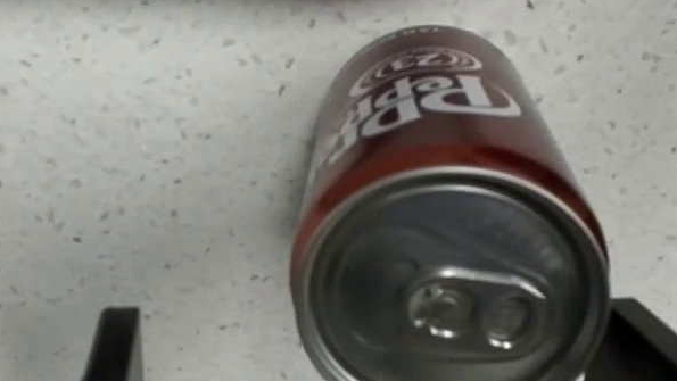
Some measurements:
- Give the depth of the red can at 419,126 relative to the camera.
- Approximately 15 cm.
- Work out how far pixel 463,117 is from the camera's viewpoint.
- Approximately 16 cm.
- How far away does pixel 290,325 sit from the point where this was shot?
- Approximately 27 cm.
